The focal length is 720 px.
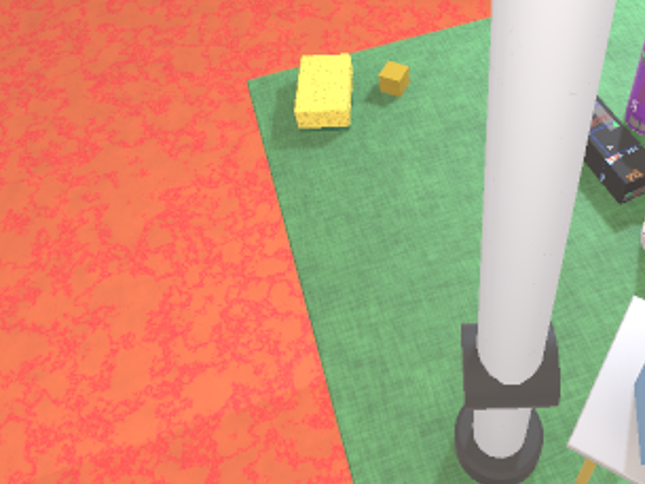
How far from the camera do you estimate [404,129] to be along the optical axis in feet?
2.77

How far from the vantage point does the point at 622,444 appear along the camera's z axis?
49.3 cm

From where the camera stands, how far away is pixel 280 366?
1486 mm

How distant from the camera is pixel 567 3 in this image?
0.22 metres

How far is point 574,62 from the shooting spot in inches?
9.40

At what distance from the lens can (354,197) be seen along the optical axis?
80.3cm
